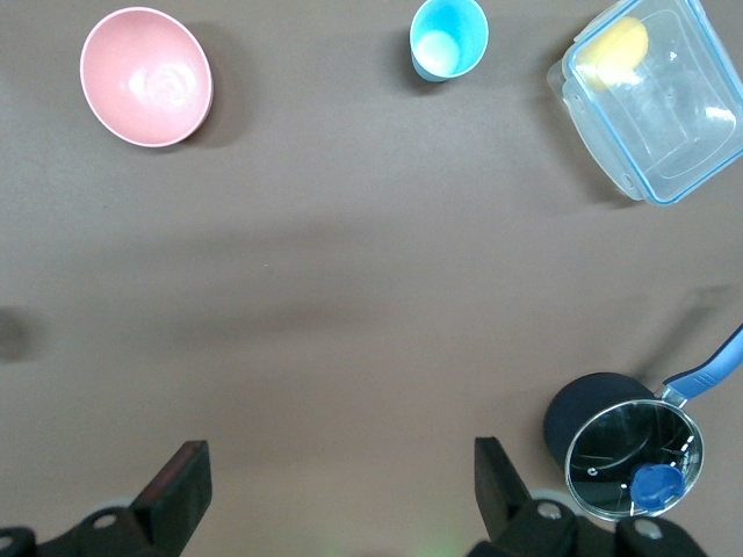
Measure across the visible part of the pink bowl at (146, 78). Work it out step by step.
Real span ≈ 13.5 cm
Edge pixels: (90, 105), (202, 49)
Apparent span = √((202 - 90)² + (105 - 49)²) = 125 px
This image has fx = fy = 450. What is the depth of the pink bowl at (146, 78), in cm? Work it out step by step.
Depth = focal length × real span / apparent span = 450 × 13.5 / 125 = 48.6 cm
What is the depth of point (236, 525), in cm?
65.7
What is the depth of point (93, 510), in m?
0.645
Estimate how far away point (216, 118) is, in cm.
52.3
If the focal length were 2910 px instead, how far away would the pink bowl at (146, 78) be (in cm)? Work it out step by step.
Depth = focal length × real span / apparent span = 2910 × 13.5 / 125 = 314.3 cm
